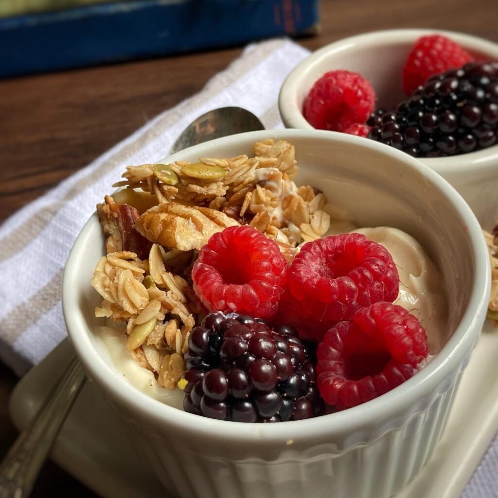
### What's nearer the camera in this picture, the spoon bowl or the toasted nut piece seen at 182,225?
The toasted nut piece.

### Is it the blackberry seen at 249,372 or the green pumpkin seed seen at 204,171 that's closer to the camera?
The blackberry.

### teleop here, will the blackberry seen at 249,372 fit between the pads at 0.01 m open? Write 1 for yes and 0 for no.
0

### How long is the red raspberry seen at 336,282 from one end to the other in m? Round it.
Around 0.03 m.

### How long is the green pumpkin seed seen at 204,171 at its longest point in m? Round it.
Around 0.01 m.

### Depth of the red raspberry seen at 336,282 from the viewer in m? Round it.
Around 0.19 m.

